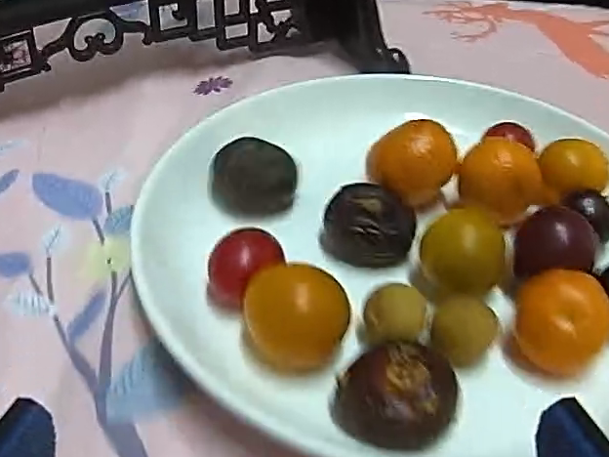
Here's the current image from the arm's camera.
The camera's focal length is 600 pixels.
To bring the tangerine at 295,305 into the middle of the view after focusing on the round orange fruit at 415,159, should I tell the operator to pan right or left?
left
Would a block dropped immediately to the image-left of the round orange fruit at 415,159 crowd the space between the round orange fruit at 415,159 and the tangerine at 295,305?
yes
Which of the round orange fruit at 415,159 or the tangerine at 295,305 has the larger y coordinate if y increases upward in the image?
the round orange fruit
